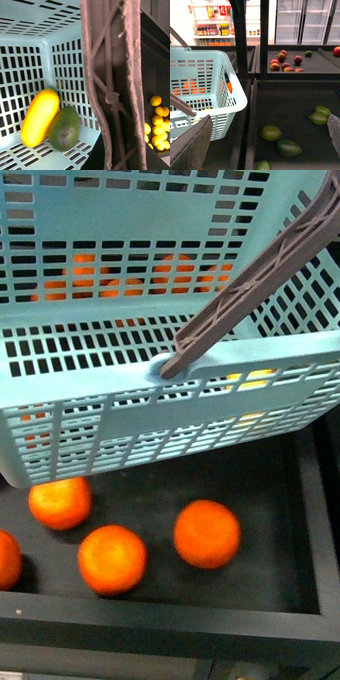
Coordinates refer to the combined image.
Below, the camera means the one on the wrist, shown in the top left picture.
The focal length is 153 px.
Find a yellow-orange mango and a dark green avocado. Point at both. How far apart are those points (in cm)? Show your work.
Yellow-orange mango: at (40, 116), depth ≈ 27.7 cm
Dark green avocado: at (64, 128), depth ≈ 28.1 cm
Offset across the image ≈ 4.8 cm
Depth offset = 28.1 − 27.7 = 0.4 cm
Distance = √(offset across the image² + depth offset²) = √(4.8² + 0.4²) = 4.8 cm
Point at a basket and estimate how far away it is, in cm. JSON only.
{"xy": [12, 69], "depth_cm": 28.1}
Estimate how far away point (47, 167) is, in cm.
25.4
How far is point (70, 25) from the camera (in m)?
0.25
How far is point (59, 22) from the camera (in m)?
0.23
